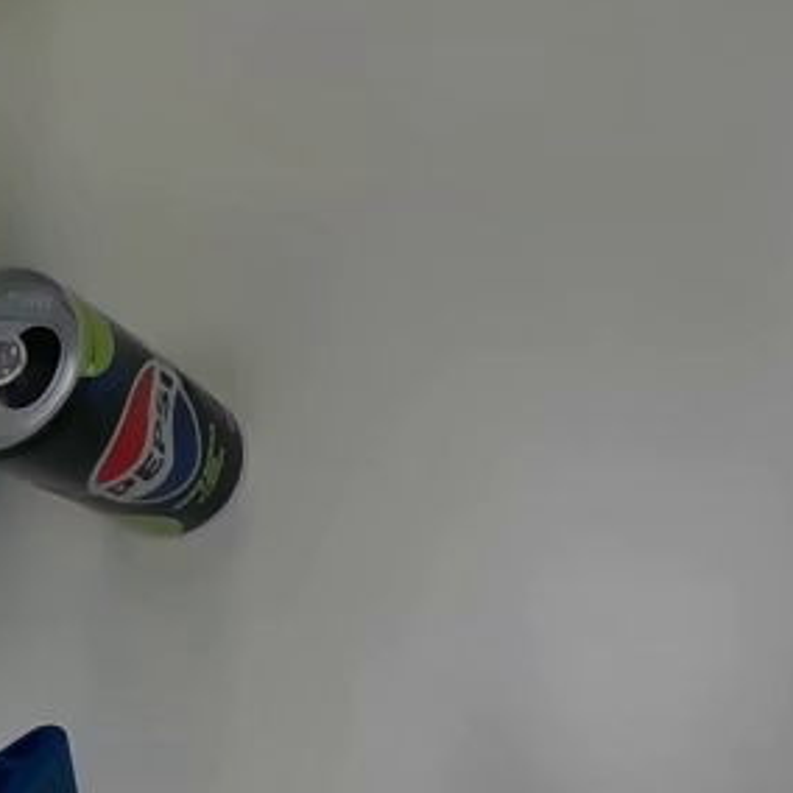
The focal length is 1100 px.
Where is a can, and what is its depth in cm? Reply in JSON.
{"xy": [18, 369], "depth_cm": 28.8}
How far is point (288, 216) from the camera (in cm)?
40.3
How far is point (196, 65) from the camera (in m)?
0.435
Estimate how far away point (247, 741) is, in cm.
35.0
